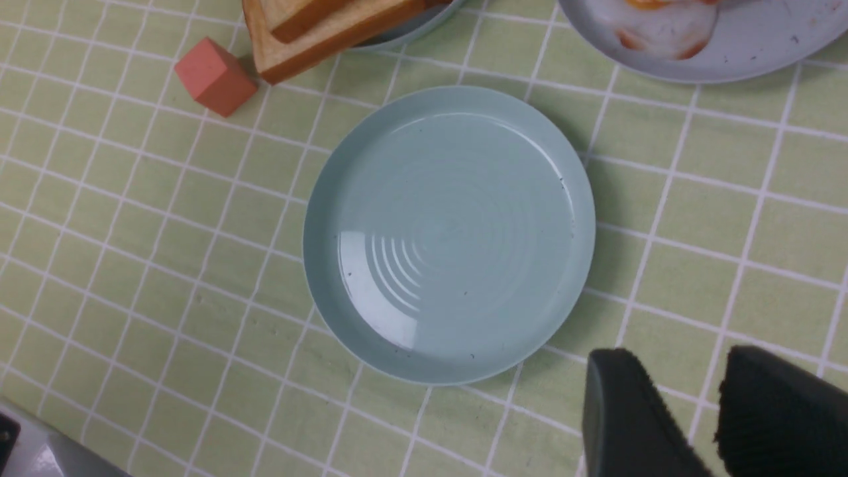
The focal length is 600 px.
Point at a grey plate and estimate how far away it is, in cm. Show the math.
Position in the image: (448, 227)
Edges: (449, 87), (449, 383)
Span in pixels = 383 − 87 = 296 px
Real span ≈ 18.3 cm
Distance from the camera = focal length × real span ÷ span in pixels = 600 × 18.3 ÷ 296 = 37.1 cm
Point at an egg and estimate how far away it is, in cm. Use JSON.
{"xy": [660, 27], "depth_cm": 35.5}
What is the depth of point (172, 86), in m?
0.479
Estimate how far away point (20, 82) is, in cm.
53.8
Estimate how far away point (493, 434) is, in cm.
35.1
